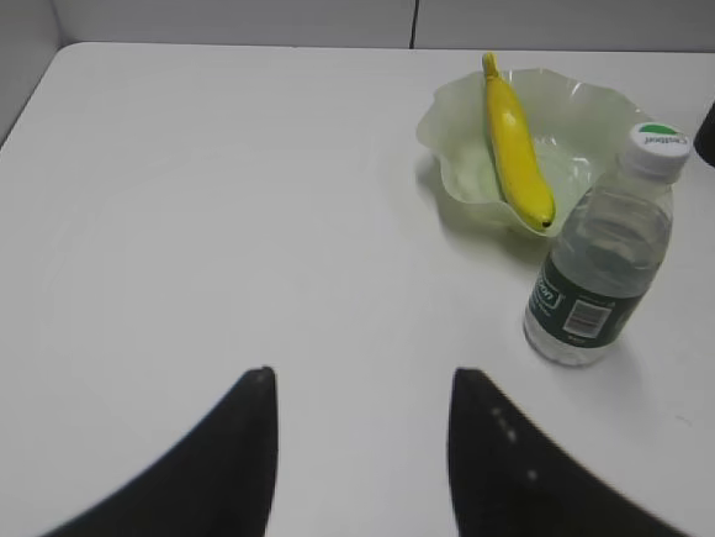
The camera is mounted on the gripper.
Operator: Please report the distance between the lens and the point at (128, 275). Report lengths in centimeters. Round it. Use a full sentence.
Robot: The z-distance from the camera to the point at (128, 275) is 45 centimeters.
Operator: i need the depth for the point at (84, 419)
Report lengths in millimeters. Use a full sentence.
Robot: In camera coordinates, the point at (84, 419) has a depth of 373 millimeters.
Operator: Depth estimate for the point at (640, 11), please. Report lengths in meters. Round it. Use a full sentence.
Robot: In camera coordinates, the point at (640, 11) has a depth of 0.68 meters.
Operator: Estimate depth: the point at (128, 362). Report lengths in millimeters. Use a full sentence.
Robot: The point at (128, 362) lies at roughly 401 millimeters from the camera.
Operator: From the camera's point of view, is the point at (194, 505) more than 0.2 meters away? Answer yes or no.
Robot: No.
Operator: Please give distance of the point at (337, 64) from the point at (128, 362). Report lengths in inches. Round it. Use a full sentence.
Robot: A straight line from the point at (337, 64) to the point at (128, 362) would be 16 inches long.
